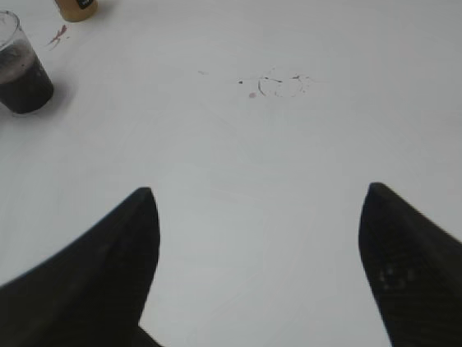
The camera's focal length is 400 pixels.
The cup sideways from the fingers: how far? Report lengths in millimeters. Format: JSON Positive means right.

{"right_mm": -242}

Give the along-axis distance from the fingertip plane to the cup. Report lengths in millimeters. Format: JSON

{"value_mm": 319}

